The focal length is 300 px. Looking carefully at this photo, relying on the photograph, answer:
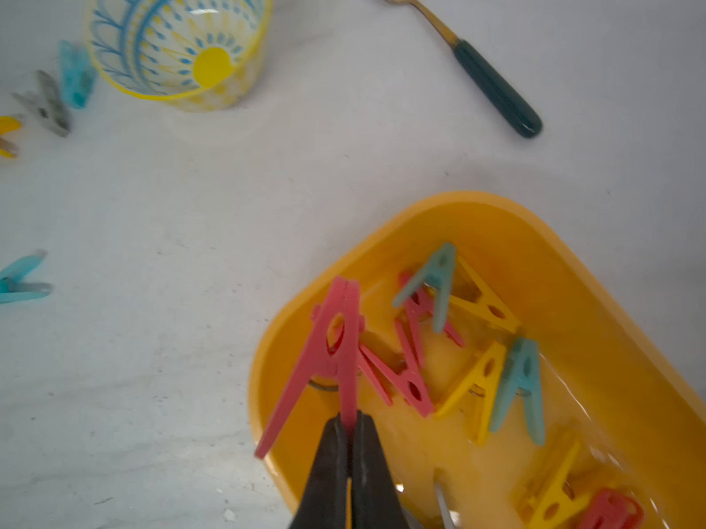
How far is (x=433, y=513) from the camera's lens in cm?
18.3

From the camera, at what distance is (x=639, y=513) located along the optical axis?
16.6 cm

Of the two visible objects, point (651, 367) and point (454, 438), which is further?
point (454, 438)

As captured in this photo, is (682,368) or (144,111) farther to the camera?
(144,111)

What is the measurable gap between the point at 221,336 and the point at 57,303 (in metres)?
0.136

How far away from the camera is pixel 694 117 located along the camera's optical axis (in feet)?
0.683

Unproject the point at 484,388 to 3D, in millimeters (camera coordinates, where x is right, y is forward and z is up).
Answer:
(80, 181, -71)

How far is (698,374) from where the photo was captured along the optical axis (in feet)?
0.596

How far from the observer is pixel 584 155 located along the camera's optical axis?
0.689 feet

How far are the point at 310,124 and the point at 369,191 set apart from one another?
0.231 ft

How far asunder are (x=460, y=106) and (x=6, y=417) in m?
0.399

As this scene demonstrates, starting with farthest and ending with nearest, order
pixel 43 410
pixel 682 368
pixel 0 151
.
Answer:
pixel 0 151
pixel 43 410
pixel 682 368

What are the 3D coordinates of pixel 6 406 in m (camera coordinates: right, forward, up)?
(-0.255, 0.217, -0.098)

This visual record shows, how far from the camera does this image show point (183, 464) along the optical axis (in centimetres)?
20.1

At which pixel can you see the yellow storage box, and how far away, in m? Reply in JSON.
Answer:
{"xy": [478, 198], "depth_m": 0.149}

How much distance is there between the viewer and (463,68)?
22.9cm

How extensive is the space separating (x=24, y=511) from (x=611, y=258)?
1.414 ft

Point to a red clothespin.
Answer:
(333,338)

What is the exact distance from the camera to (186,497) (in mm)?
197
